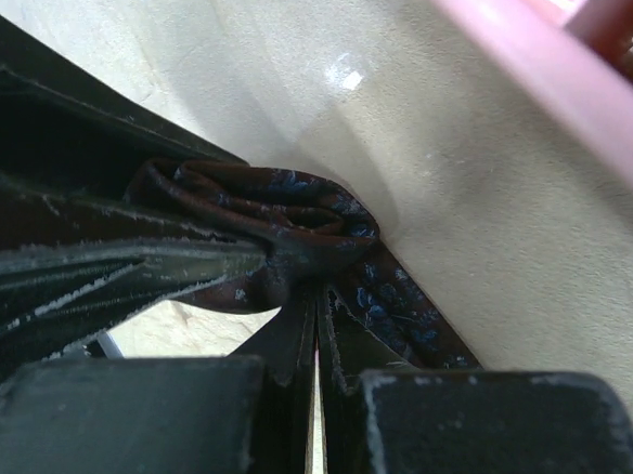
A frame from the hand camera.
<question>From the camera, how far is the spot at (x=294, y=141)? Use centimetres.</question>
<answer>15 cm</answer>
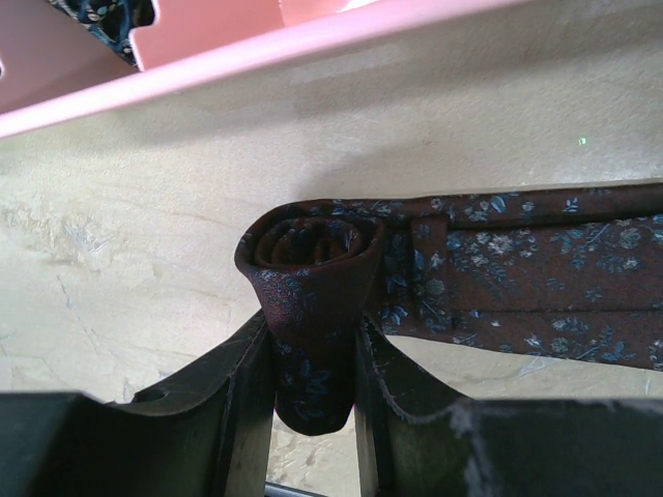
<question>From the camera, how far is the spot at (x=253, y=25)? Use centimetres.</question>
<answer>13 cm</answer>
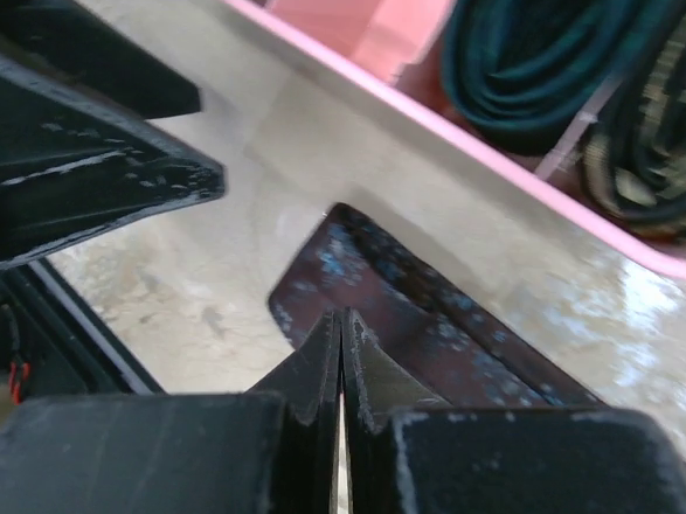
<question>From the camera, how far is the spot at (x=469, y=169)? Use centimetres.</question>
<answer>23 cm</answer>
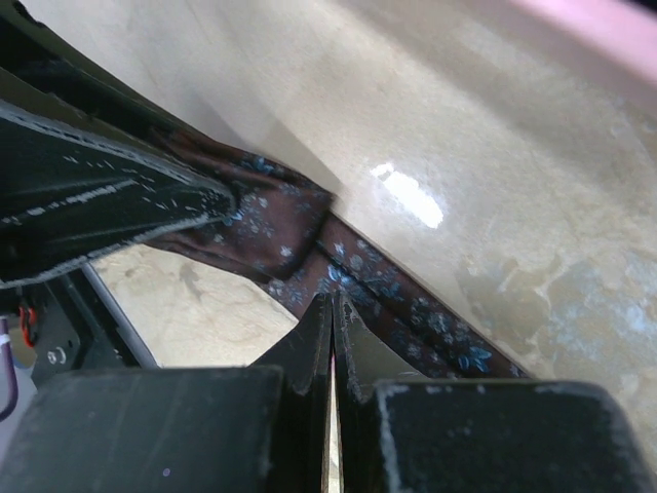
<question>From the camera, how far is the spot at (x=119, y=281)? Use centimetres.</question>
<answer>27 cm</answer>
